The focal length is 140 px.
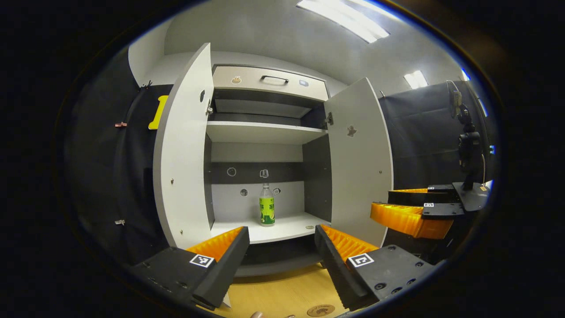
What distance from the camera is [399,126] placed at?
0.855 meters

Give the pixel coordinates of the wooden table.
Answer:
(282, 295)

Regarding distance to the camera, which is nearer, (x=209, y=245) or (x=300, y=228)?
(x=209, y=245)

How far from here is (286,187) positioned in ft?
2.469

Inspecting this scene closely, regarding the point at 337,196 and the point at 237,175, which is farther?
the point at 237,175

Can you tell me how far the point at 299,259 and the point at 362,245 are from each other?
62.2cm

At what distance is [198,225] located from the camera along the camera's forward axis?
27.5cm

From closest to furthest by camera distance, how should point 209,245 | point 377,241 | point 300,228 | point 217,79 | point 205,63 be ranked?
point 209,245, point 205,63, point 377,241, point 217,79, point 300,228

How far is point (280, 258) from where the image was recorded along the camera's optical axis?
528mm

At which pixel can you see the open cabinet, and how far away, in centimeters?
(260, 132), 55.9 centimeters

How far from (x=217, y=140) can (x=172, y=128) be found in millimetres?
481

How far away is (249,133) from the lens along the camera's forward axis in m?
0.554

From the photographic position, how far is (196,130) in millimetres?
300

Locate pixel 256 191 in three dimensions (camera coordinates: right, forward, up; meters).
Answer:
(-0.132, 0.695, -0.176)

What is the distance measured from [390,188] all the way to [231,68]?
728 mm

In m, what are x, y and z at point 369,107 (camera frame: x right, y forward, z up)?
(0.269, 0.348, 0.185)

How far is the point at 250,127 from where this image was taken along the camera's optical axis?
0.491 metres

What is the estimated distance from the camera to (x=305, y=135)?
62.3 centimetres

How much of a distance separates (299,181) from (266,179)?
0.187 meters
